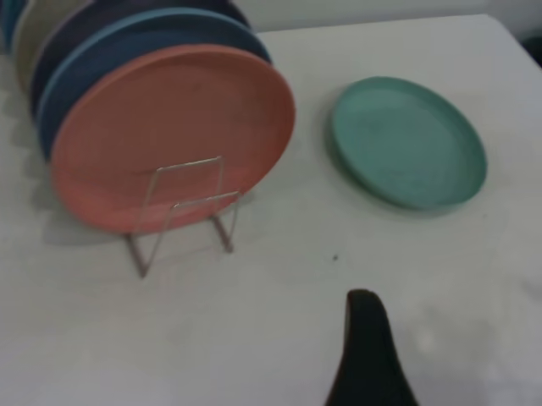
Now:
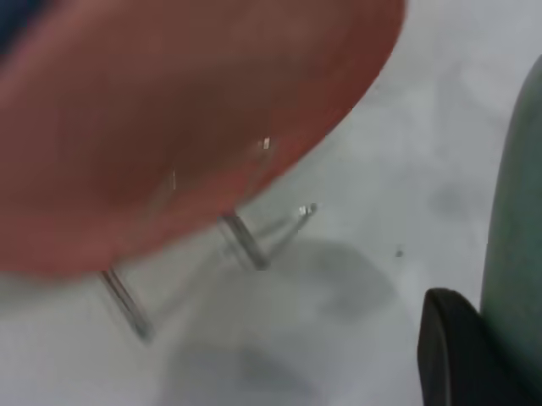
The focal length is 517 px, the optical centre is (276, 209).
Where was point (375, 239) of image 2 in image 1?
[318, 247]
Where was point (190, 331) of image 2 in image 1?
[173, 279]
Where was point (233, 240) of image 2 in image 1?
[212, 233]
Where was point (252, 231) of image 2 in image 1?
[227, 228]
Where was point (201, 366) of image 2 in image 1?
[176, 300]
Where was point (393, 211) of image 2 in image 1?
[336, 232]
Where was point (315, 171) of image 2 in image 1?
[281, 198]
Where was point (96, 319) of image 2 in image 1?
[117, 261]
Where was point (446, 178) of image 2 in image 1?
[386, 215]
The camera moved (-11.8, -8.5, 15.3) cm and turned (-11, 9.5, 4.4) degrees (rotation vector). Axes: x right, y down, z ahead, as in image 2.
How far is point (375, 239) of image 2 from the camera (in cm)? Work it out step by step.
Same point in image 1: (318, 247)
Lens distortion: small
Corrected for the turn = (318, 247) rotated by (11, -9.5, -4.4) degrees = (231, 147)
Parallax in x = 231 - 375 = -144 px
Pixels from centre = 231 - 276 = -45 px
Depth = (focal length * move right - pixels from centre * move ahead) / parallax = (517 * (-11.8) - (-45) * 15.3) / (-144) = (-6100.6 - (-688.5)) / (-144) = -5412.1 / (-144) = 37.6 cm
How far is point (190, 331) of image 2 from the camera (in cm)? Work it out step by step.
Same point in image 1: (173, 279)
Lens distortion: small
Corrected for the turn = (173, 279) rotated by (11, -9.5, -4.4) degrees = (83, 191)
Parallax in y = 191 - 331 = -140 px
Pixels from centre = 191 - 209 = -18 px
Depth = (focal length * move down - pixels from centre * move ahead) / parallax = (517 * (-8.5) - (-18) * 15.3) / (-140) = (-4394.5 - (-275.4)) / (-140) = -4119.1 / (-140) = 29.4 cm
